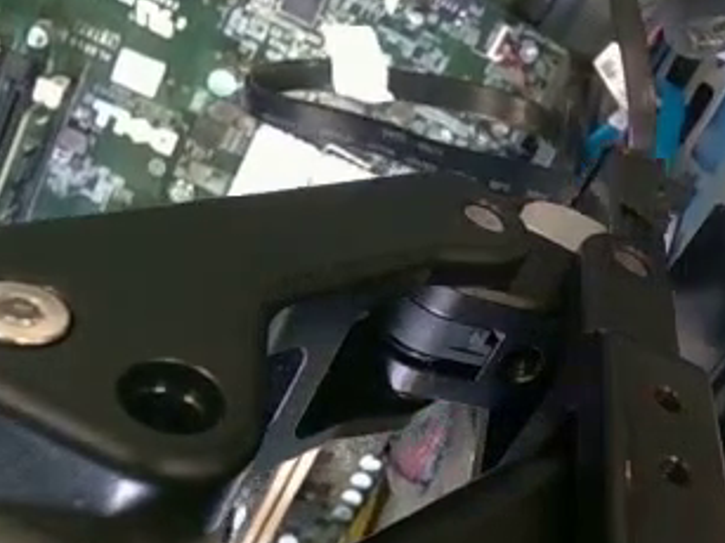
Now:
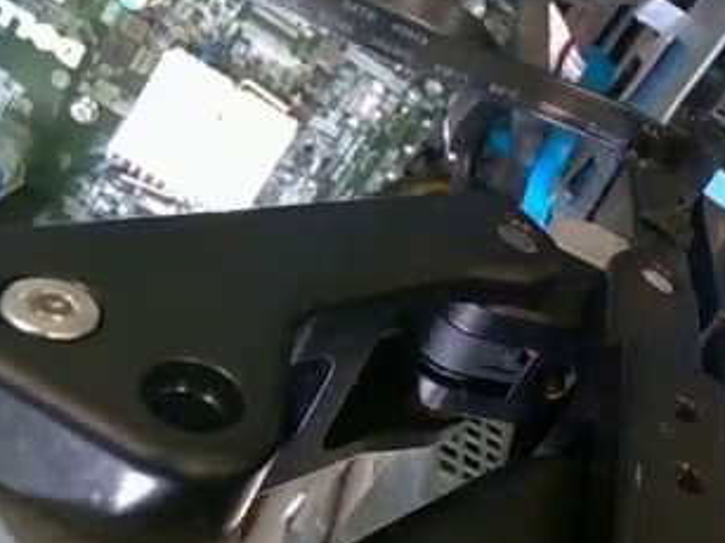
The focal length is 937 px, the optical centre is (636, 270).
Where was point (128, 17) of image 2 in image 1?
[216, 103]
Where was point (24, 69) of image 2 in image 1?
[123, 163]
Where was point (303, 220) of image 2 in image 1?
on the gripper
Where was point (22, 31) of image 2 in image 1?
[119, 128]
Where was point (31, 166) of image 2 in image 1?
hidden
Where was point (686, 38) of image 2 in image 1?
out of view
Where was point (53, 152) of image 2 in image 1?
hidden
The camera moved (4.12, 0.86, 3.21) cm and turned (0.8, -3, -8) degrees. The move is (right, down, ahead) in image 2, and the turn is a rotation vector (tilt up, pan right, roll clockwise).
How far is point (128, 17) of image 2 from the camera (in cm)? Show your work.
Match in image 1: (216, 103)
Lens distortion: small
Corrected for the turn = (216, 103) rotated by (-0.8, 3, 8) degrees = (300, 68)
Disparity in x = 300 - 128 = 172 px
Pixels from centre = 300 - 636 = -336 px
Depth = (focal length * move right - pixels from centre * move ahead) / disparity = (937 * 4.12 - (-336) * 3.21) / 172 = (3860.44 - (-1078.56)) / 172 = 4939 / 172 = 28.7 cm
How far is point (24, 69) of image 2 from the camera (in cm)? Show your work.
Match in image 1: (123, 163)
Lens distortion: too large to triangulate
Depth ~ 28.5 cm
